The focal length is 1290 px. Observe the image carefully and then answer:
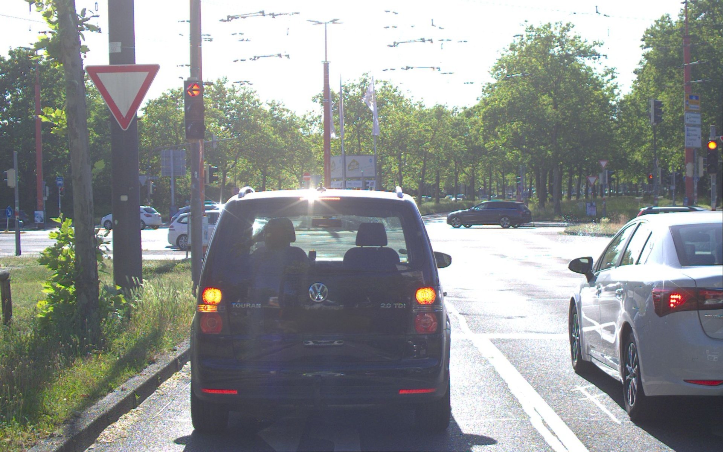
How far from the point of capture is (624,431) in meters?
8.84

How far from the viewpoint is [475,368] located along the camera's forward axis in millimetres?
12140

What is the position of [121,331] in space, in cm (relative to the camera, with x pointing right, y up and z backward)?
(-223, -102, -1207)

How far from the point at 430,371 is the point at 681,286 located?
180cm

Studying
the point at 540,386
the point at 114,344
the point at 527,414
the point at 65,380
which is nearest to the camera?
the point at 65,380

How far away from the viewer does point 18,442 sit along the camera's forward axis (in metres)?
7.44

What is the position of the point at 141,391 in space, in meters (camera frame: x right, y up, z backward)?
(-1.66, -1.29, -9.84)

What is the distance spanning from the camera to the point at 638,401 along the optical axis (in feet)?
30.0

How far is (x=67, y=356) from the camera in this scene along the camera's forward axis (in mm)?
10581

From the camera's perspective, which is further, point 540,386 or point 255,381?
point 540,386

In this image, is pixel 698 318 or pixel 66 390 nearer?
pixel 698 318

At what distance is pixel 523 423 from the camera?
29.7 ft

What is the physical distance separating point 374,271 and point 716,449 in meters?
2.45

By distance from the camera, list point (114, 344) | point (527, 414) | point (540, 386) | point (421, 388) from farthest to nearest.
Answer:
point (114, 344) > point (540, 386) > point (527, 414) > point (421, 388)

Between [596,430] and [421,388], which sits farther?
[596,430]

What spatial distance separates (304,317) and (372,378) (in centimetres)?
57

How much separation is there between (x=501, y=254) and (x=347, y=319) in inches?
1266

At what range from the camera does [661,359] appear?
8.49m

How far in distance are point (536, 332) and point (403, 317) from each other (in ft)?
25.9

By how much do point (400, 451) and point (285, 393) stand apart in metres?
0.80

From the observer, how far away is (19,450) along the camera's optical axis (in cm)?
731

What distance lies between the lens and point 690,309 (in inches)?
326

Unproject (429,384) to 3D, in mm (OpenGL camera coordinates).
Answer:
(439, -1003, -7996)
